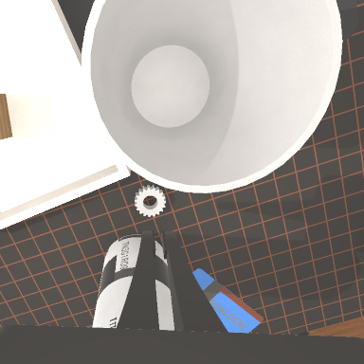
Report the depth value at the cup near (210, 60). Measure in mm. 172
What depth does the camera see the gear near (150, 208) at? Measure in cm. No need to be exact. 20
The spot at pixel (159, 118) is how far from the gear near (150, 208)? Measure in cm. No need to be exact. 7
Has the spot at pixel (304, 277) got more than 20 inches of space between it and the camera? no
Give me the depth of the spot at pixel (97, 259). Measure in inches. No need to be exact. 8
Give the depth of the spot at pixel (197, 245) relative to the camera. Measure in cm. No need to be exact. 23
